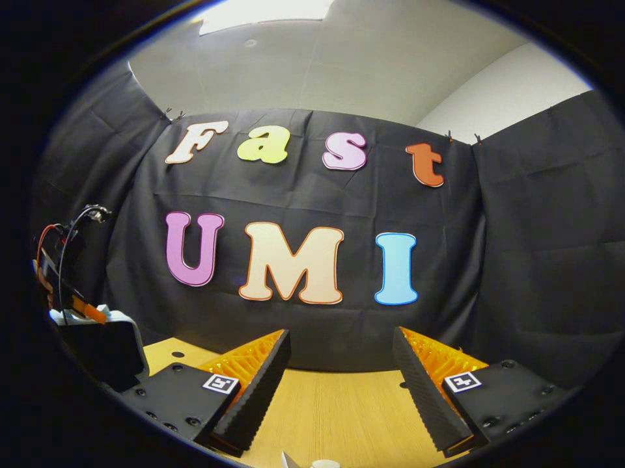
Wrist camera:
Prompt: From the camera's point of view, how much farther is the spot at pixel (413, 119) than the spot at pixel (502, 169)? Answer in a sentence.
Response: Compared with the spot at pixel (502, 169), the spot at pixel (413, 119) is farther from the lens by 1.384 m.

Prompt: What's the camera depth reading for the spot at pixel (211, 308)? Answer in a sentence.
Response: The spot at pixel (211, 308) is at a depth of 0.661 m.

Prompt: What's the length of the vector from the spot at pixel (456, 164) to the spot at pixel (418, 184)? Answer in a sentence.
Response: As the crow flies, the spot at pixel (456, 164) to the spot at pixel (418, 184) is 0.350 m.

Prompt: Estimate how far from the lens the spot at pixel (218, 314) is. Answer in a sentence.
Response: The photo places the spot at pixel (218, 314) at a depth of 0.657 m.

Prompt: Is the spot at pixel (292, 330) nearer to the camera than the spot at pixel (456, 164), or the other way round? Answer in a sentence.
Response: Of the spot at pixel (456, 164) and the spot at pixel (292, 330), nearest the camera position is the spot at pixel (292, 330).

Prompt: Please determine how far apart the spot at pixel (218, 314) and the spot at pixel (292, 330) are. Answer in a sentence.
Response: Going straight from the spot at pixel (218, 314) to the spot at pixel (292, 330) covers 0.282 m.

Prompt: The spot at pixel (418, 184) closer than 0.4 m to the lens? True or false?
Response: false

